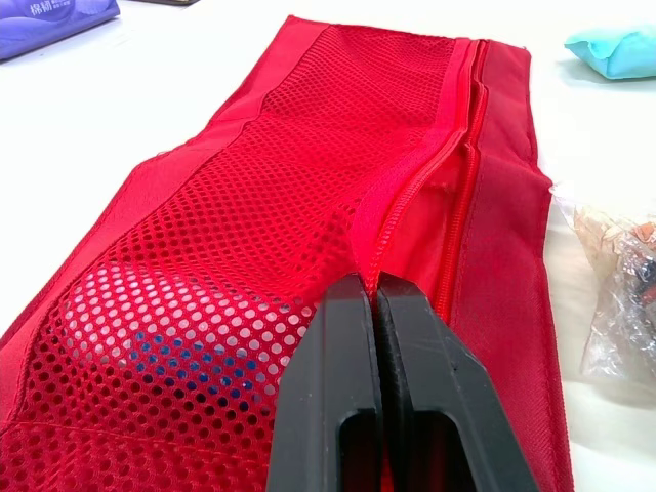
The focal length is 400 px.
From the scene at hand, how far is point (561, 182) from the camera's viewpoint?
0.196 metres

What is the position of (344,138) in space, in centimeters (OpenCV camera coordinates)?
(0.8, -5.1, 19.0)

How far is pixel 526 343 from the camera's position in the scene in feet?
0.433

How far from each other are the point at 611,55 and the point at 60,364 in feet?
1.054

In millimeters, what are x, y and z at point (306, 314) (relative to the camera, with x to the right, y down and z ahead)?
(-5, 17, 105)

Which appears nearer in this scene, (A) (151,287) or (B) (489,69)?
(A) (151,287)

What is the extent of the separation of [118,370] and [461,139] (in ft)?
0.518

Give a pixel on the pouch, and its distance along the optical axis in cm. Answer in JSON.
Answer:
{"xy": [257, 205], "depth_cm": 15.0}

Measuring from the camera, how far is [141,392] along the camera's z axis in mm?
99

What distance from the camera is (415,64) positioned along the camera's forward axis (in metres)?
0.240

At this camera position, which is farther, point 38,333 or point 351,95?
point 351,95

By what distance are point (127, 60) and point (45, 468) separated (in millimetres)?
308

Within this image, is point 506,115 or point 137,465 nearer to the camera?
point 137,465

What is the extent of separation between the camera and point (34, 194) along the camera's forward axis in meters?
0.204

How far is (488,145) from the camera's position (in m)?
0.187

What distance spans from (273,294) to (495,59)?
0.224 metres

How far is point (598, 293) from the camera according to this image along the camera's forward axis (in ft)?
0.481

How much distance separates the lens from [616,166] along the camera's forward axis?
0.204m
